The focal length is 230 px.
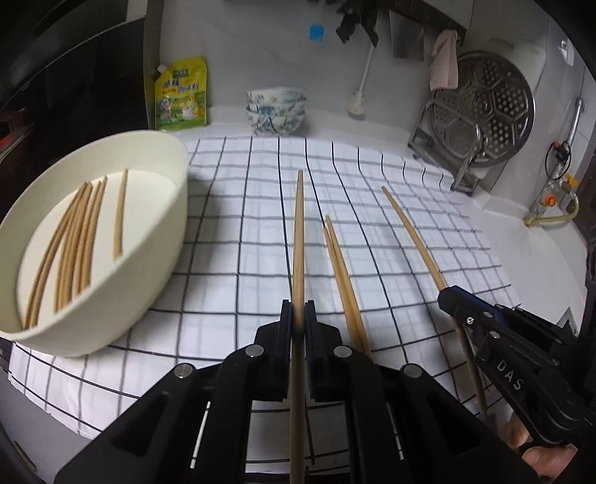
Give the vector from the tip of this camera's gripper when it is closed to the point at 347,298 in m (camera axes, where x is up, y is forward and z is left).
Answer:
(-0.009, 0.068, -0.045)

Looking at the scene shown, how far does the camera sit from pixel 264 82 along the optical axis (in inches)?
16.09

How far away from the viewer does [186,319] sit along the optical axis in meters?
0.164

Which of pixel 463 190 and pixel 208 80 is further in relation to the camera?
pixel 463 190

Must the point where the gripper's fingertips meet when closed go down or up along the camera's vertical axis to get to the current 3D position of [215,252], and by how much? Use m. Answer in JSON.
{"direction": "up", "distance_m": 0.031}

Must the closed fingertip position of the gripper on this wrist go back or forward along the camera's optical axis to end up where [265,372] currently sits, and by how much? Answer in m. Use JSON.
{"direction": "back", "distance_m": 0.059}

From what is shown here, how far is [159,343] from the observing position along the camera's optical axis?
0.145 meters

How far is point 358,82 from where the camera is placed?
424 mm

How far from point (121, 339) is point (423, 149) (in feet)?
2.278

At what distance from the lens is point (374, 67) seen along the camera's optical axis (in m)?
0.390

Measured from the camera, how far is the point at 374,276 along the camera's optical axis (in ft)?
0.739

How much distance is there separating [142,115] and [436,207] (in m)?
0.619

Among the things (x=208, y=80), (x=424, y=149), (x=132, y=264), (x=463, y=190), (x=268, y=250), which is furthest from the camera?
(x=424, y=149)

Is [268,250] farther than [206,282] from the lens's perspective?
Yes

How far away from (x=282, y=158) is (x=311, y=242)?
183 mm

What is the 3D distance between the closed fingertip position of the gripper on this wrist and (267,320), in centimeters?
5.7

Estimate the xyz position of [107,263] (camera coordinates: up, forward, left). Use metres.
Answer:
(-0.013, 0.155, 0.174)

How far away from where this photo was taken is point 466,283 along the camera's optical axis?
23.7 centimetres

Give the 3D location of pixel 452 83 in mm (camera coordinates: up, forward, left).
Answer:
(384, 325, -356)

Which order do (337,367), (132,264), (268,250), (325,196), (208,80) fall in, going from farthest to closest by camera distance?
(208,80)
(325,196)
(268,250)
(132,264)
(337,367)

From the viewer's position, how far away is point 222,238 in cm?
22.6

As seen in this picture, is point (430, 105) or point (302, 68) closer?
point (302, 68)

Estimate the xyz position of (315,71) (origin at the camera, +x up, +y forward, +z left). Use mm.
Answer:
(404, 400, -40)

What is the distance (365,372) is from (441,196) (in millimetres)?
432

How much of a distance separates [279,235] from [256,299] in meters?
0.080

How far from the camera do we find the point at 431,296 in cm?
21.7

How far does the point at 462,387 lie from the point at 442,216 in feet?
0.901
